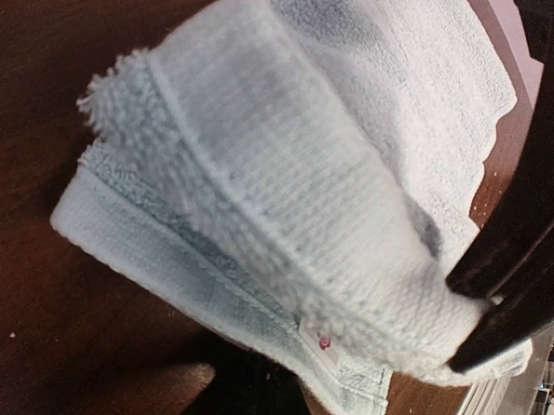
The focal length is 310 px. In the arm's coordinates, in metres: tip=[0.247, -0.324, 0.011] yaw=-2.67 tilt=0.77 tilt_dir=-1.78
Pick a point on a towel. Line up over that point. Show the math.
Towel: at (296, 198)
Going straight down, the gripper lands at: (260, 359)
Gap right in the image ≈ -0.029 m (measured in the arm's xy plane; from this camera angle, the point appears right of the landing spot)
Gap up in the image ≈ 0.044 m
Image right, in the arm's axes = (cos(yaw), sin(yaw)) = (cos(-2.67), sin(-2.67)) = (-0.891, -0.454)
Image up, in the arm's axes = (-sin(yaw), cos(yaw)) = (0.454, -0.891)
Move = gap right · image right + gap up · image up = -0.029 · (-0.891, -0.454) + 0.044 · (0.454, -0.891) = (0.046, -0.026) m
Goal = tip + move = (0.247, -0.324) + (0.046, -0.026) = (0.293, -0.350) m
Distance to move = √(0.046² + (-0.026)²) = 0.053 m
Lined up already (within 0.02 m)? 0.053 ≥ 0.02, so no
